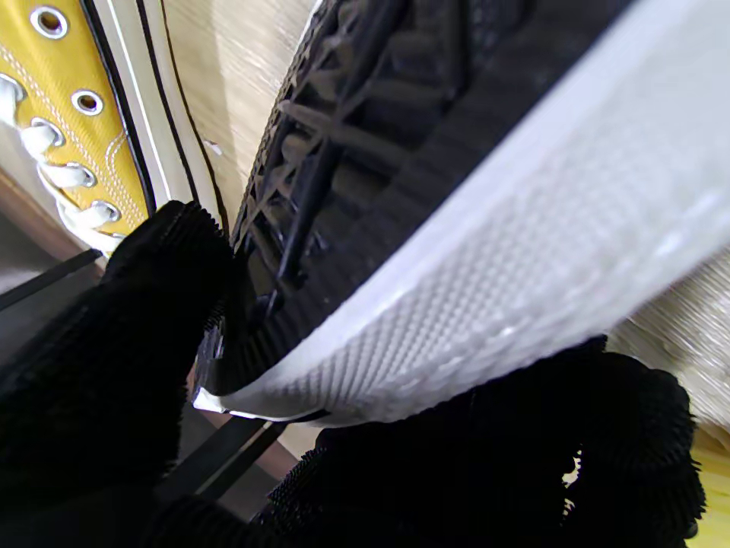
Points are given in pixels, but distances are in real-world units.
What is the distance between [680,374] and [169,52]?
19.5cm

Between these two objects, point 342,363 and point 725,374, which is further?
point 725,374

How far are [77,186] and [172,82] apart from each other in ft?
0.189

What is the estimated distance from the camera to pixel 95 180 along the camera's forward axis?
0.171m

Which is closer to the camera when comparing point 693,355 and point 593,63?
point 593,63

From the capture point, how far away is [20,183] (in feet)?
1.647

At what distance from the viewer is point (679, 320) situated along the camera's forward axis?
9.4 cm

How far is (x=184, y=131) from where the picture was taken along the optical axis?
0.574 ft

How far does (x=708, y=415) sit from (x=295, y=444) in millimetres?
349

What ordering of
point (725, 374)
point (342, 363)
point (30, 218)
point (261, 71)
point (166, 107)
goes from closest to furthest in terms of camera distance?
point (342, 363), point (725, 374), point (261, 71), point (166, 107), point (30, 218)

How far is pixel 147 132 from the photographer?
160 mm

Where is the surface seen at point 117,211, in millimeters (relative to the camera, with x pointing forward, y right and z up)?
(182, -105, 26)

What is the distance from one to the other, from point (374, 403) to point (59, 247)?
0.581 metres

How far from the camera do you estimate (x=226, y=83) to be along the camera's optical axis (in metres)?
0.153

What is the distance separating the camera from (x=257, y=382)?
2.64 inches

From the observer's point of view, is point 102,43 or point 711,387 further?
point 102,43

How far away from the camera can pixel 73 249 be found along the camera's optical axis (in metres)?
0.519

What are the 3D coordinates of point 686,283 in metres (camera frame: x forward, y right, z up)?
(0.089, 0.071, -0.002)

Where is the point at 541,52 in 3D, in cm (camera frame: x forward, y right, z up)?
(3.8, 1.6, 2.0)

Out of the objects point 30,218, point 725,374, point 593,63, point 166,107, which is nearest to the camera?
point 593,63

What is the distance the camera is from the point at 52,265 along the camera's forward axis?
502 millimetres

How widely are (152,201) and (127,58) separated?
55mm
